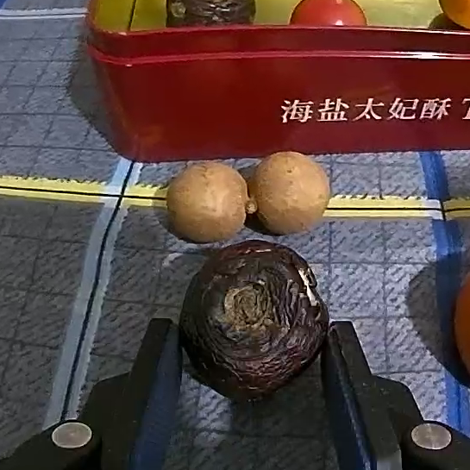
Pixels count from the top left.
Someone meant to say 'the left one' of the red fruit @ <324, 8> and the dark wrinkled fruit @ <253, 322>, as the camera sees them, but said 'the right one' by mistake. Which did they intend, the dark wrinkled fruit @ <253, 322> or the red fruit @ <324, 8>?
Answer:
the dark wrinkled fruit
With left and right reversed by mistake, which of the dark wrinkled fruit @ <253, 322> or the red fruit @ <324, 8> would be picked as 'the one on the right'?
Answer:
the dark wrinkled fruit
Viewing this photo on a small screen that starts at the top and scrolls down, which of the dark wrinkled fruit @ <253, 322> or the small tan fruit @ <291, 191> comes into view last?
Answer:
the dark wrinkled fruit
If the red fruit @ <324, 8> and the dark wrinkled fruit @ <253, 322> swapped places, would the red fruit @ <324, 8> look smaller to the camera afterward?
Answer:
no
